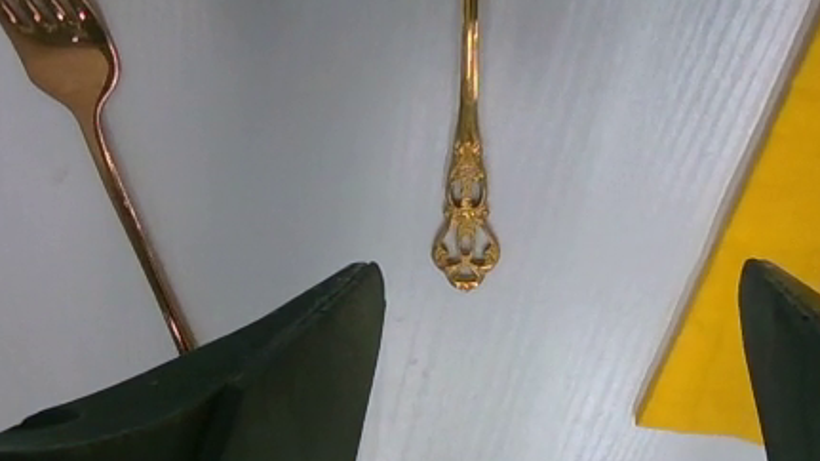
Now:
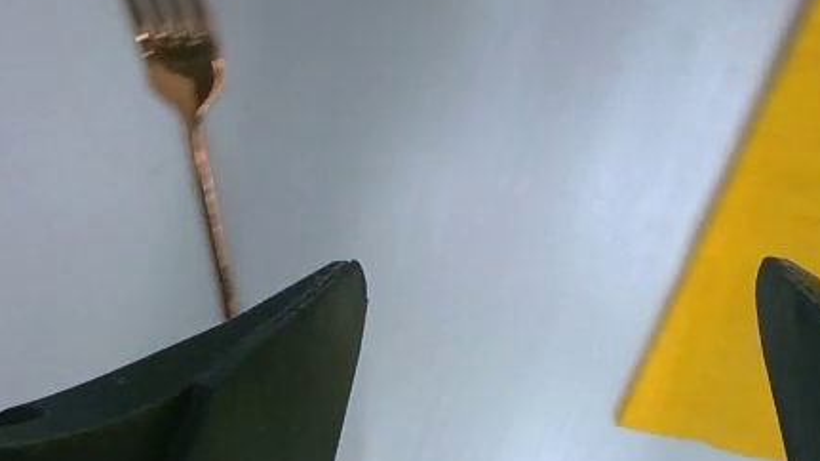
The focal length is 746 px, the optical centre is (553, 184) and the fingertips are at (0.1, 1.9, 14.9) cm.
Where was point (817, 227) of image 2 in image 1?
out of view
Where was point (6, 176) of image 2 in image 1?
out of view
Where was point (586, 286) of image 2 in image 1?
[592, 280]
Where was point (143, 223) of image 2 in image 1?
[58, 239]
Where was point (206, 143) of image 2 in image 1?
[112, 146]
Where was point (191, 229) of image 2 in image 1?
[115, 244]
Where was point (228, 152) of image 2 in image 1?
[142, 155]
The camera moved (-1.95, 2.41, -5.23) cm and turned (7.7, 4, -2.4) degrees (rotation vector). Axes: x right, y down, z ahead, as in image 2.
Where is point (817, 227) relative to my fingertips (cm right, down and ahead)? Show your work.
Match in image 1: out of view, so can't triangulate
Estimated depth ~ 29.1 cm
Right of the camera = (x - centre x) * depth / focal length = (817 - 553) * 29.1 / 746 = 10.3 cm
Down from the camera = (y - centre y) * depth / focal length = (227 - 184) * 29.1 / 746 = 1.7 cm
From the fingertips = (right, down, depth) - fingertips = (10.3, 1.7, 29.1) - (0.1, 1.9, 14.9) = (10.2, -0.2, 14.2) cm
Would the fingertips close on that exact spot? no
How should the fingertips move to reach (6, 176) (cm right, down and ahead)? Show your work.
Match in image 1: out of view, so can't triangulate
Estimated depth ~ 24.2 cm
Right of the camera ~ -18.0 cm
Down from the camera ~ -0.3 cm
From the fingertips = (right, down, depth) - fingertips = (-18.0, -0.3, 24.2) - (0.1, 1.9, 14.9) = (-18.1, -2.2, 9.3) cm
Would the fingertips close on that exact spot? no
